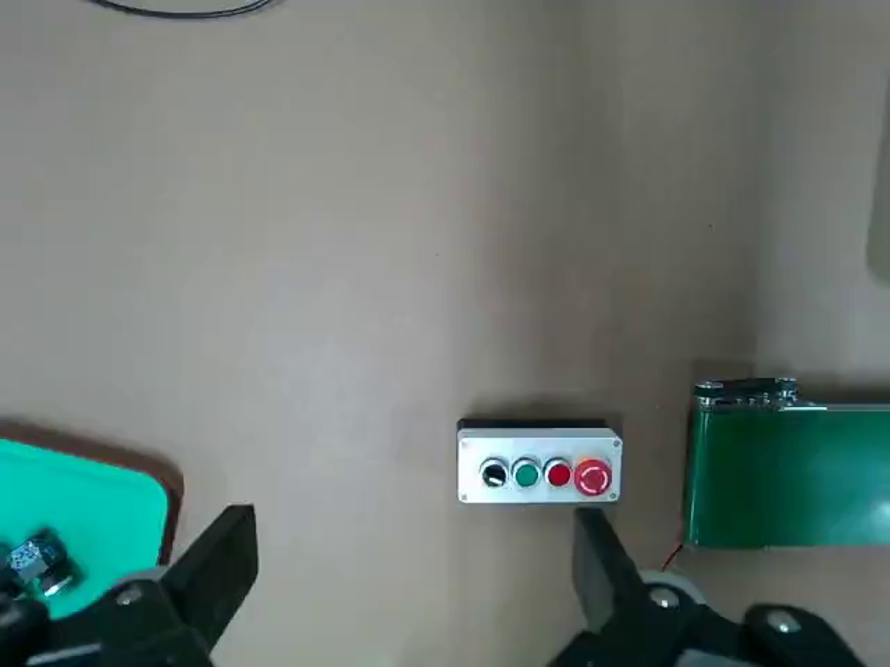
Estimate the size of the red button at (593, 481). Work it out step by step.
True size ≈ 3.6 cm
Opposite edges: (593, 459), (593, 495)
Size in pixels = 495 - 459 = 36 px
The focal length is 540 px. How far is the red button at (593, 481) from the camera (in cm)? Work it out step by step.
Depth = focal length * true size / size in pixels = 540 * 3.6 / 36 = 54.0 cm
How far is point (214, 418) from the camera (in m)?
0.618
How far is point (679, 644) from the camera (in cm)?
8.5
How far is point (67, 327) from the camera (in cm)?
59.9
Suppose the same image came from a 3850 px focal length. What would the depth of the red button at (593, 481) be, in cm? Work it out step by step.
Depth = focal length * true size / size in pixels = 3850 * 3.6 / 36 = 385.0 cm
